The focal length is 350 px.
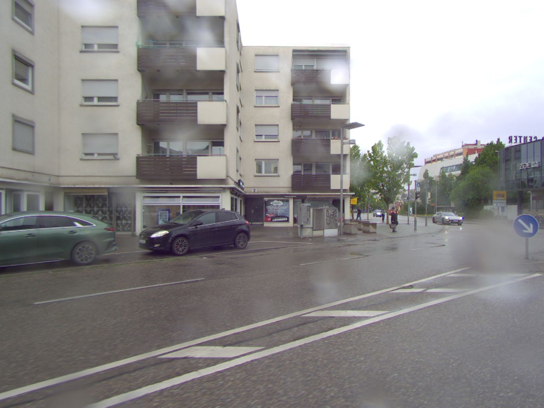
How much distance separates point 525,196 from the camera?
71.9 metres

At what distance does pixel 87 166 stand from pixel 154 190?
3766mm

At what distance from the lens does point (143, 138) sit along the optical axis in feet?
63.9

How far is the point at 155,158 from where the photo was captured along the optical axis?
60.3ft

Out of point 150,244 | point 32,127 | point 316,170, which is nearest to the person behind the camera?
point 150,244

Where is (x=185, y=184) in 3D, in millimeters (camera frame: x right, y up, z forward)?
(-4665, 976, 18907)

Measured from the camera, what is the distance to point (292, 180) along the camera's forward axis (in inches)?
1126

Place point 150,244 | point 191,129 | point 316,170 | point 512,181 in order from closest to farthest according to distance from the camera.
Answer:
point 150,244 → point 191,129 → point 316,170 → point 512,181

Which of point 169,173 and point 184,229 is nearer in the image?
point 184,229

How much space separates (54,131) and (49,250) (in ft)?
39.9

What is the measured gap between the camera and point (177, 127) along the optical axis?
19853 millimetres

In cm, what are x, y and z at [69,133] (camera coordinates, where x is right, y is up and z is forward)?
(-1080, 364, 1867)

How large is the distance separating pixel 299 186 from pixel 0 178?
19770 millimetres

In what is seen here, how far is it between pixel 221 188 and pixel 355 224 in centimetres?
1041

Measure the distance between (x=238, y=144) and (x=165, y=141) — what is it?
873 centimetres

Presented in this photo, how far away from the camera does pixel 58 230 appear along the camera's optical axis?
915 cm

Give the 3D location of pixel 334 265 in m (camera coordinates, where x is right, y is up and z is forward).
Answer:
(1.59, -1.51, 8.91)

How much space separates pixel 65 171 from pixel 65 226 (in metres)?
11.1

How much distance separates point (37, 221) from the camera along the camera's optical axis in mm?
8941

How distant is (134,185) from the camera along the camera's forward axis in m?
18.7

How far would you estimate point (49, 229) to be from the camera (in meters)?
9.02

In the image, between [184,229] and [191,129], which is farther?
[191,129]

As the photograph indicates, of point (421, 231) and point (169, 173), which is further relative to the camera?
point (421, 231)
